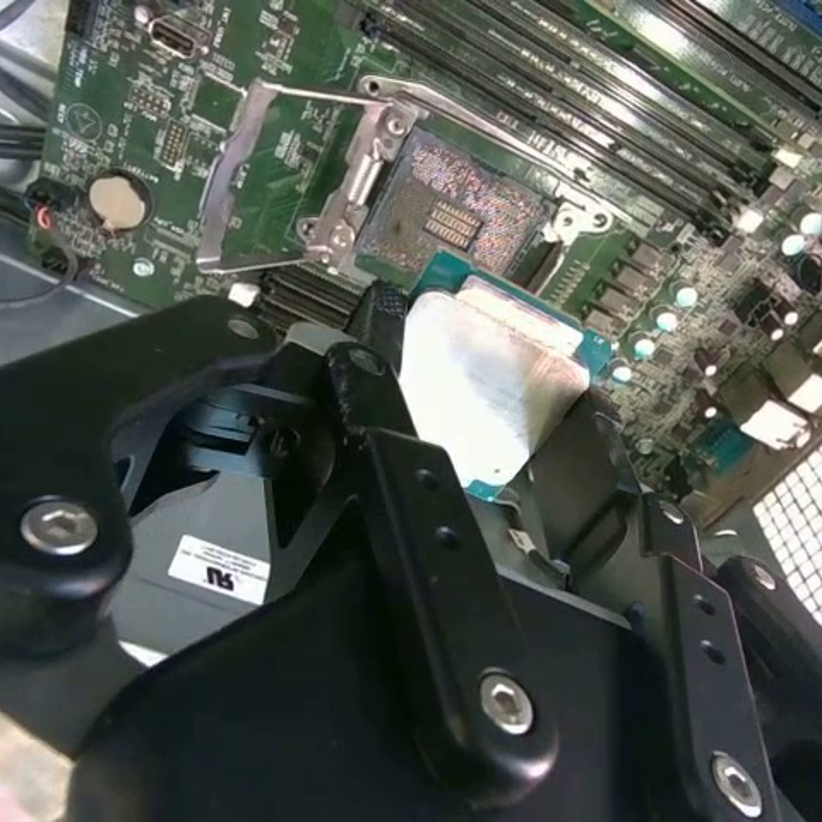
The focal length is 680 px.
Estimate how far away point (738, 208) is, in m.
0.23
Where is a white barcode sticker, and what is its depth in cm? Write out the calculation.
Position in the image: (225, 572)
Endpoints: (214, 590), (228, 549)
Apparent span = √((228 - 214)² + (590 - 549)²) = 43 px
True span ≈ 1.4 cm
Depth = focal length · true span / apparent span = 680 · 1.4 / 43 = 22.1 cm
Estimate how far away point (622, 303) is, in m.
0.27
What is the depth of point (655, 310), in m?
0.27
